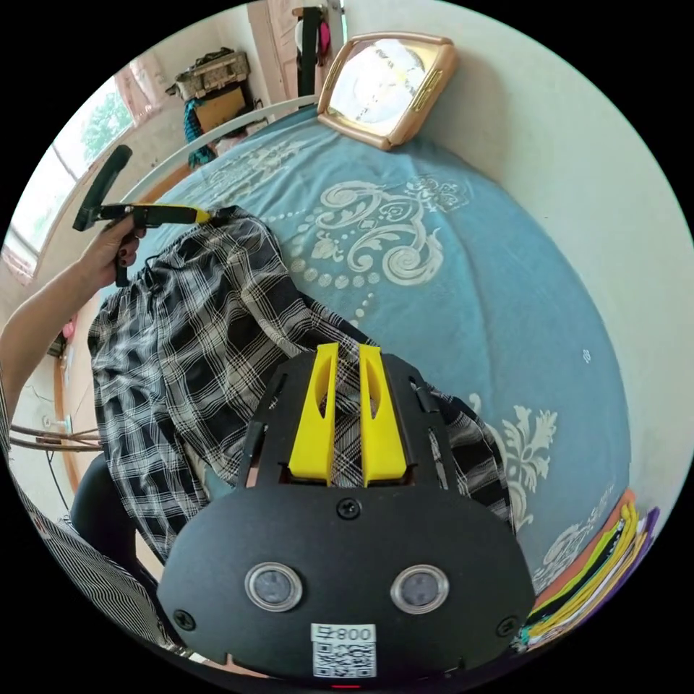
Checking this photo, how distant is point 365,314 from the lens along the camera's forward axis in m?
0.222

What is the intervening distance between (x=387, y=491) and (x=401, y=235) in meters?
0.297

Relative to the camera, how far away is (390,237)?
252 millimetres

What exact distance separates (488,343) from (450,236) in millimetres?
168

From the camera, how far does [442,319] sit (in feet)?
0.715

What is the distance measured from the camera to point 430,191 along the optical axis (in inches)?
10.95

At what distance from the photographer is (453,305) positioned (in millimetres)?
221

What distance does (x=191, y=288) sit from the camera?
24.0cm

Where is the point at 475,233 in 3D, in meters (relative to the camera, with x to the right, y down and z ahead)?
(0.197, -0.189, 0.249)

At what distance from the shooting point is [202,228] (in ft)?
0.847

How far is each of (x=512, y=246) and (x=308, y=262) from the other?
1.074ft

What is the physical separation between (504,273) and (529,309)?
0.063 meters

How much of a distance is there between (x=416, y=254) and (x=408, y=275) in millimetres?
38

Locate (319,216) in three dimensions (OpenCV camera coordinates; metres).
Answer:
(-0.048, -0.213, 0.271)

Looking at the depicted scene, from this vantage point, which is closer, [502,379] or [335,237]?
[502,379]

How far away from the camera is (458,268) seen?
23.4cm

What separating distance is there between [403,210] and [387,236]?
0.236 feet

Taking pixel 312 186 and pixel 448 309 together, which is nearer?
pixel 448 309

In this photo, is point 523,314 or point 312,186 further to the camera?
point 312,186

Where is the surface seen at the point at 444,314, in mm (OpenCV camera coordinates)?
(111, -46, 219)

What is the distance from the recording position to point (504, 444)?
0.177 m
